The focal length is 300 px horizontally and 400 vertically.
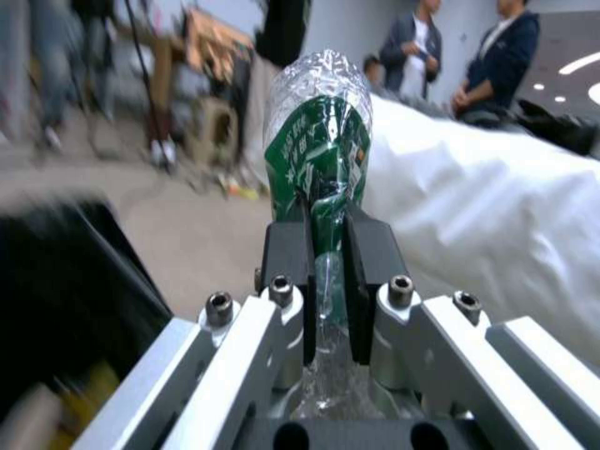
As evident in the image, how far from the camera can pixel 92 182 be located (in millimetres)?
1515

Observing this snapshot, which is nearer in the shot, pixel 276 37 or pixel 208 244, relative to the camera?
pixel 208 244

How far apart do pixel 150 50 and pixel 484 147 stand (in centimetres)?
262.0

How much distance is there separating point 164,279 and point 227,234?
1.598 ft

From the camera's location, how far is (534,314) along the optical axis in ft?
1.11

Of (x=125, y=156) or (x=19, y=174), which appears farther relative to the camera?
(x=125, y=156)

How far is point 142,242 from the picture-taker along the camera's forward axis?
1.19 m

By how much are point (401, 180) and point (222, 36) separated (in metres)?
2.27

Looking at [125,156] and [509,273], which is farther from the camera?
[125,156]

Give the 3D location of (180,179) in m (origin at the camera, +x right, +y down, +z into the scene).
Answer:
(-0.792, -0.227, 2.009)

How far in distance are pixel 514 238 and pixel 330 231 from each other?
1.130 feet

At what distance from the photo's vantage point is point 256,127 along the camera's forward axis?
198.4 centimetres

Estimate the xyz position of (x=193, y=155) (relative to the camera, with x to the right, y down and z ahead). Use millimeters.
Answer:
(-844, -416, 2404)

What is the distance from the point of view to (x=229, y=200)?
190.3 centimetres

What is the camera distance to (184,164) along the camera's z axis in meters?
2.33

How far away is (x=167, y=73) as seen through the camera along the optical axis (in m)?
2.38

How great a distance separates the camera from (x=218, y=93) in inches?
95.65
